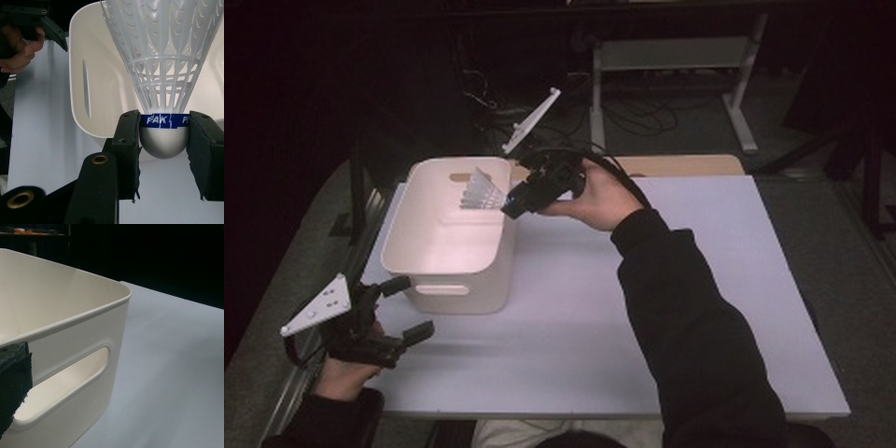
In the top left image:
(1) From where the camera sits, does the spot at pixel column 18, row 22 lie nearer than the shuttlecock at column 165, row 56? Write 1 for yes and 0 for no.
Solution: 0
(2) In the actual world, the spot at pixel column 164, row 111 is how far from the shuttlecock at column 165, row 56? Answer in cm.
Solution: about 2.2 centimetres
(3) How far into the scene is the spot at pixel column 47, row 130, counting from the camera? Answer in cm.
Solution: about 36.3 centimetres
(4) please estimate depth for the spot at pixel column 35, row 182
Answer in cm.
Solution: about 32.8 centimetres
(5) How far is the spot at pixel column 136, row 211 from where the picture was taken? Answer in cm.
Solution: about 28.2 centimetres
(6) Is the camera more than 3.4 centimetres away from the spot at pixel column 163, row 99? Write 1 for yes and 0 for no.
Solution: 1
